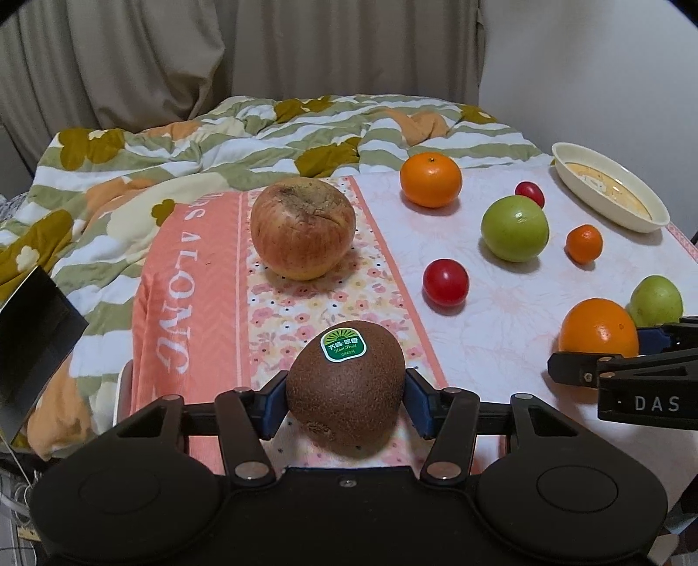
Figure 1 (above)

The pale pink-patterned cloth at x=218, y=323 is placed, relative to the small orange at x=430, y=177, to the left in this shot.
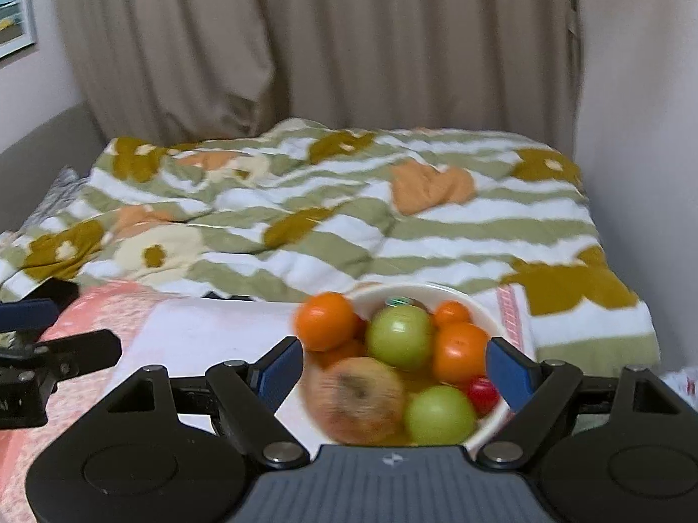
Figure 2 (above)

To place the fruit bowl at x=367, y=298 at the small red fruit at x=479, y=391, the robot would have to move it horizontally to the right in the image.
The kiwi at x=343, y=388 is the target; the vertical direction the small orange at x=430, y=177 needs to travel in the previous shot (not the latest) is down.
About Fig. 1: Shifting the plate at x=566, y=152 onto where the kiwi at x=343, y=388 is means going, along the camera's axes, 32.0 centimetres left, 25.5 centimetres down and 23.9 centimetres back.
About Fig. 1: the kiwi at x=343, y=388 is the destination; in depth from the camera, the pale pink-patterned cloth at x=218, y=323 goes closer
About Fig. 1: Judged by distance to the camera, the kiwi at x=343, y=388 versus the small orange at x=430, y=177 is closer.
